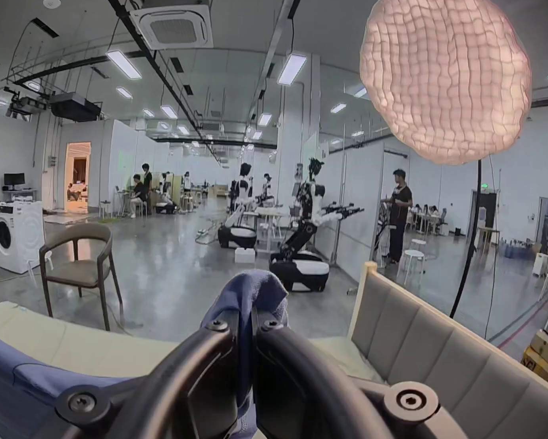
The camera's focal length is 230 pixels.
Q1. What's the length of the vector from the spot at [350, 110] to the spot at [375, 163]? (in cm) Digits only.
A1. 627.4

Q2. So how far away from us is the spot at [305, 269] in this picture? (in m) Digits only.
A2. 2.499

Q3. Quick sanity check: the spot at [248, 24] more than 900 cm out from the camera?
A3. no

